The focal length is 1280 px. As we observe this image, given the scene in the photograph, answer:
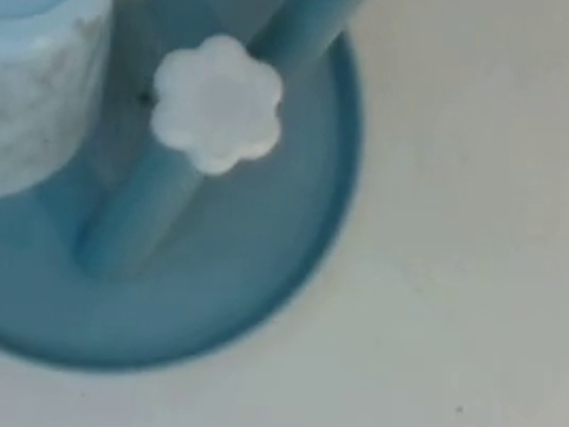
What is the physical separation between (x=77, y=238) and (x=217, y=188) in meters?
0.054

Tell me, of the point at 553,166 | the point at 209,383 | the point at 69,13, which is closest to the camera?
the point at 69,13

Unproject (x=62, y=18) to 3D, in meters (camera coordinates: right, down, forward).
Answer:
(-0.051, -0.045, 0.298)

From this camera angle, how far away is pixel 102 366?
42.5cm

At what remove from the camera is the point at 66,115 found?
0.339 meters

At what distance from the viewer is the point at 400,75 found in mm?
497

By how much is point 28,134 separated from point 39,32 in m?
0.048

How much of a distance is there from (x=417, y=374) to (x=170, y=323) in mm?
94

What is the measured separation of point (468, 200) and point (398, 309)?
5.3cm

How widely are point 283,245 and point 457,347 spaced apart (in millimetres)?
76

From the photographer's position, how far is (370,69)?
19.45 inches

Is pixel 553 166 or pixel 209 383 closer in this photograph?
pixel 209 383

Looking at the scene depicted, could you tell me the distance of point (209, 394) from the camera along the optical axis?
0.439 meters

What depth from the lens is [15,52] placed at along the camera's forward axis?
0.971ft

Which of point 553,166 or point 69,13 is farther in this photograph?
point 553,166

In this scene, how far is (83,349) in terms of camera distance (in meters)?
0.425

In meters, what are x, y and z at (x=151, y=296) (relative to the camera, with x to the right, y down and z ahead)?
(-0.045, 0.028, 0.438)

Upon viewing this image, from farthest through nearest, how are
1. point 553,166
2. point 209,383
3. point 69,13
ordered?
point 553,166 → point 209,383 → point 69,13

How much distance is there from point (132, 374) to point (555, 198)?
18.3 cm

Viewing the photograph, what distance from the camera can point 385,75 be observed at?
19.51 inches

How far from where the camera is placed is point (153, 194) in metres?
0.355

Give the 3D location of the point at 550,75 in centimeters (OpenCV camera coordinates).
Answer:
(10.4, -5.4, 52.1)
